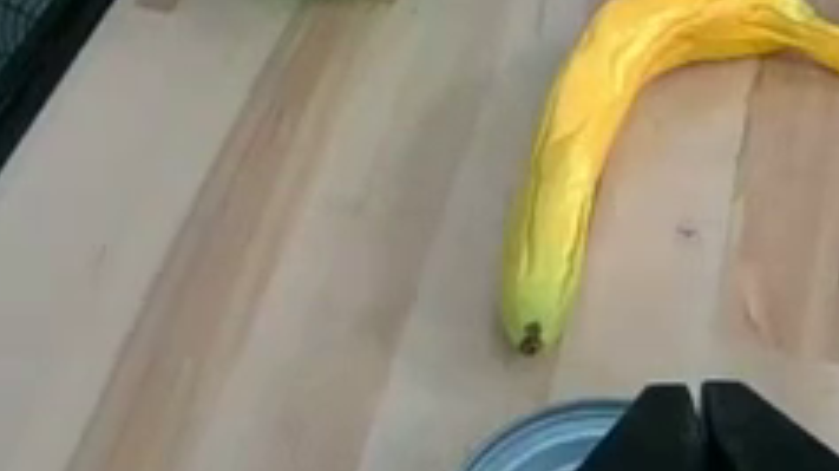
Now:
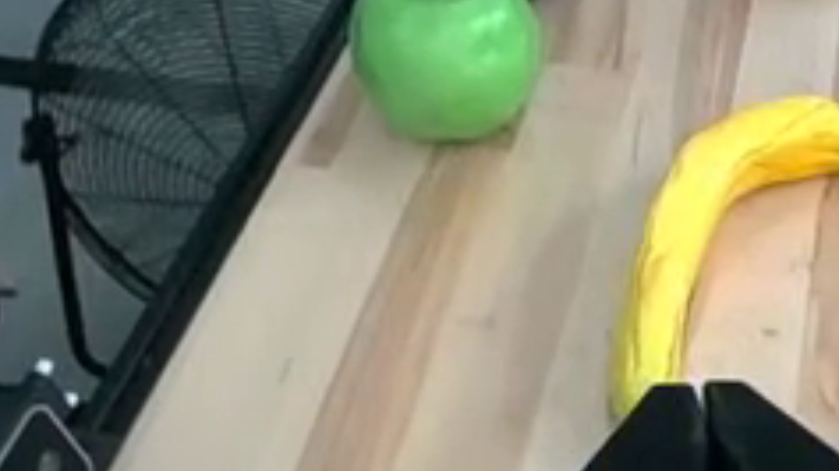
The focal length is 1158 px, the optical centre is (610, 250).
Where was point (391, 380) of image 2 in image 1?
[233, 270]
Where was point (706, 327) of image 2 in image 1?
[613, 223]
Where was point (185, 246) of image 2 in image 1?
out of view
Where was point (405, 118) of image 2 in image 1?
out of view
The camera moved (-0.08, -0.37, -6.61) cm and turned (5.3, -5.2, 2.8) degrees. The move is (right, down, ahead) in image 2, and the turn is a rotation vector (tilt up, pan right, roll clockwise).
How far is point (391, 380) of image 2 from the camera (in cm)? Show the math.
Match in image 1: (233, 270)
Lens distortion: small
Corrected for the turn = (233, 270) rotated by (-5.3, 5.2, -2.8) degrees = (348, 391)
Shift in x = 348 - 391 = -43 px
Pixels from centre = 348 - 610 = -262 px
Depth = (focal length * move right - pixels from centre * move ahead) / shift = (1158 * (-0.08) - (-262) * (-6.61)) / (-43) = (-92.64 - 1731.82) / (-43) = -1824.46 / (-43) = 42.4 cm
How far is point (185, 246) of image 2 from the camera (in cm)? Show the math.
Match in image 1: out of view, so can't triangulate
Depth by eye ~ 46.7 cm
